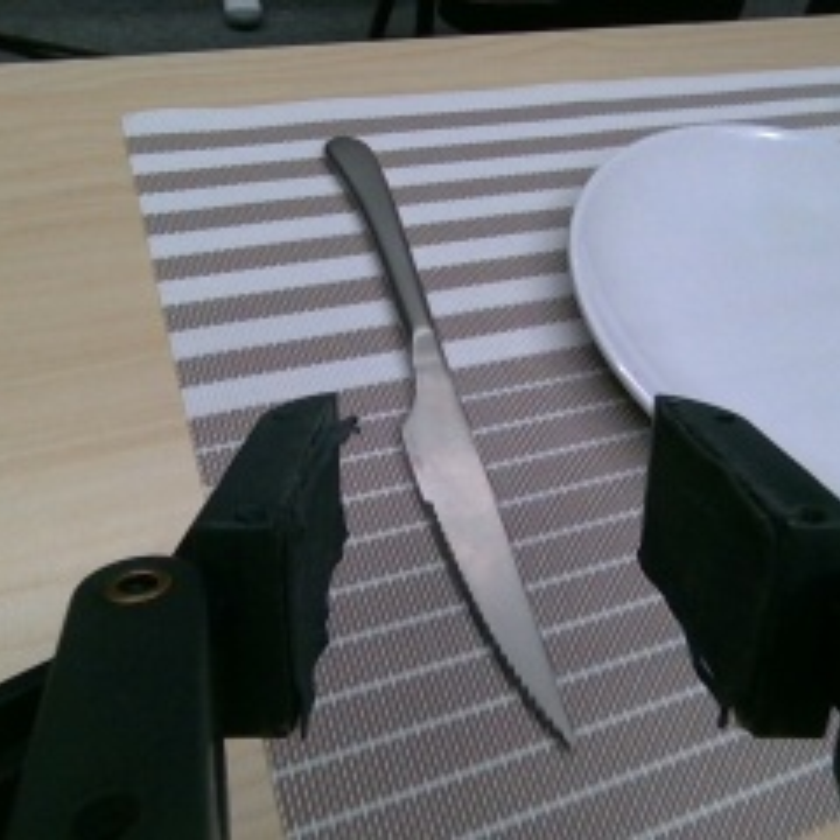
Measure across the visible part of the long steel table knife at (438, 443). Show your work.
Physical span ≈ 2.0 cm
Edge pixels: (408, 454), (471, 433)
Span in the image = √((471 − 408)² + (454 − 433)²) = 66 px
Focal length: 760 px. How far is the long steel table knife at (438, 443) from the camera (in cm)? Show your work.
Distance = focal length × physical span ÷ span in the image = 760 × 2.0 ÷ 66 = 23.0 cm
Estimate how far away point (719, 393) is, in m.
0.247
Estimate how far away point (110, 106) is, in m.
0.299
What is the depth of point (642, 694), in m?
0.191
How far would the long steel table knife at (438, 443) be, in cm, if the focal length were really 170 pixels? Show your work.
Distance = focal length × physical span ÷ span in the image = 170 × 2.0 ÷ 66 = 5.2 cm
